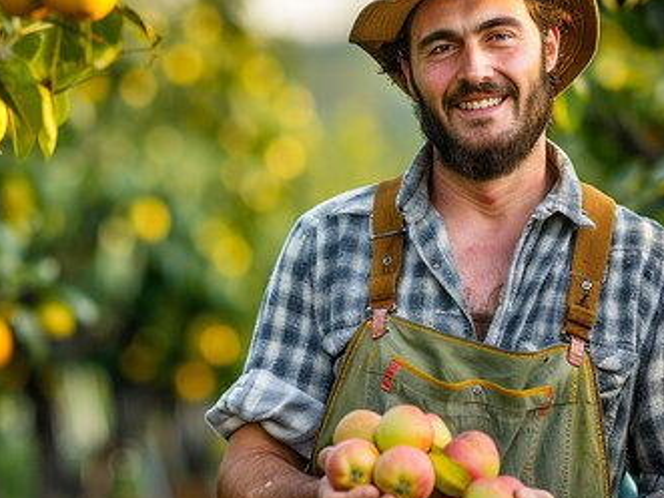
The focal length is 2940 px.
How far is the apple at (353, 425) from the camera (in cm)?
301.2
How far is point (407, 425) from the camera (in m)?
2.961
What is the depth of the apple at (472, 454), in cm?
296.5
